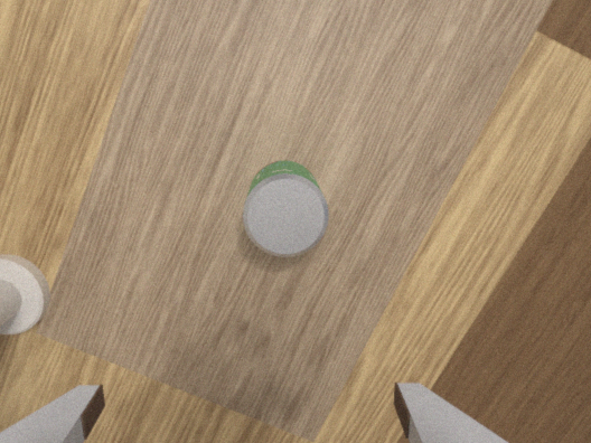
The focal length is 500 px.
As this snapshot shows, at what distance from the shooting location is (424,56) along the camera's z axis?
0.511m

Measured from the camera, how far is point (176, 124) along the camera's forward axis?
51.6cm

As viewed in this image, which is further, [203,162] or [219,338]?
[219,338]

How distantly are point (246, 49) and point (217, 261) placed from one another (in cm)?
22.3

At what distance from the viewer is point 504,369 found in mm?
1594

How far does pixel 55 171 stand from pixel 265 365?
319 millimetres

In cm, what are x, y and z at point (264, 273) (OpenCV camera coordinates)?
(-3.5, 5.8, 55.6)

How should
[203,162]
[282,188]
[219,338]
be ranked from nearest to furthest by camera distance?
[282,188]
[203,162]
[219,338]

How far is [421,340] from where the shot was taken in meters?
0.582

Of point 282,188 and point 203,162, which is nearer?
point 282,188

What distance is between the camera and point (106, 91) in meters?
0.506

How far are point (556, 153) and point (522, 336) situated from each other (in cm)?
119.1

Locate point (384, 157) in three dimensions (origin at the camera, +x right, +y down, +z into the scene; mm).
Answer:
(92, -67, 532)

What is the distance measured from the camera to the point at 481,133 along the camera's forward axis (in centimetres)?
53.1

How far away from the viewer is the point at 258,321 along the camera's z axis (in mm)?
569

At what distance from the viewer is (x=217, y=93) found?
511 mm

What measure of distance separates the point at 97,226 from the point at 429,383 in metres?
0.421
